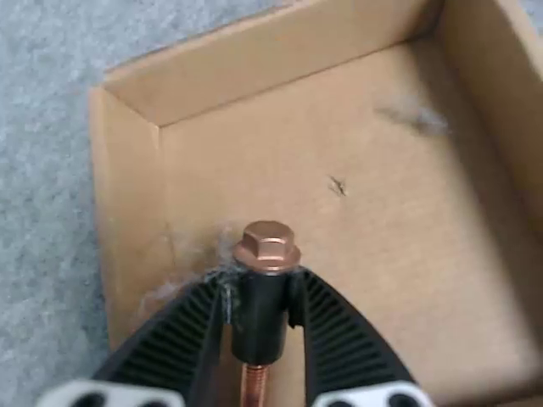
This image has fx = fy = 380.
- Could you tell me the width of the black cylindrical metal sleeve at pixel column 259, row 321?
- 1.7cm
